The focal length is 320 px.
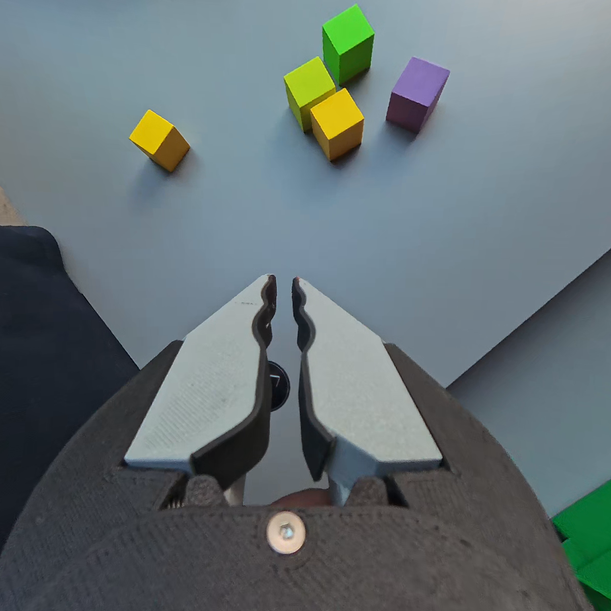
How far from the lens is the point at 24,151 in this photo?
0.836 ft

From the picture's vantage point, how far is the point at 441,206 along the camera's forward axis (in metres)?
0.218

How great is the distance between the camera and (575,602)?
0.048m

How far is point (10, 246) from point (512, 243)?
33.3cm

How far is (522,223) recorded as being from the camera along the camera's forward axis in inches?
8.36

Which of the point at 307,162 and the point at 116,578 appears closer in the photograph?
the point at 116,578

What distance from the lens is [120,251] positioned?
0.781 feet

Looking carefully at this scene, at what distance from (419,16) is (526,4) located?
0.217ft

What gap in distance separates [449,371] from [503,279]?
67 mm

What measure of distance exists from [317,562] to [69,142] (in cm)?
33.1

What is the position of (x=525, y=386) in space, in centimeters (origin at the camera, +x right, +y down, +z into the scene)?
(16.9, 6.3, 26.1)

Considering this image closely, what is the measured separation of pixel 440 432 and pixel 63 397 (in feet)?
0.637

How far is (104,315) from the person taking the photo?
0.769ft

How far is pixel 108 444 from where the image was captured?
0.063 metres

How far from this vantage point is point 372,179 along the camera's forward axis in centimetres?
22.4

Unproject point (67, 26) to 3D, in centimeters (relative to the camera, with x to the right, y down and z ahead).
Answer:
(-20.2, -23.6, 26.2)

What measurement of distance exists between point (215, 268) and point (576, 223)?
23.3 cm

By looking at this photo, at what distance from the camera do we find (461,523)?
5.6 cm

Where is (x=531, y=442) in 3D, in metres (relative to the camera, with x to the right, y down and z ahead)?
(0.173, 0.106, 0.258)

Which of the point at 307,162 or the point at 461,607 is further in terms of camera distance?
the point at 307,162
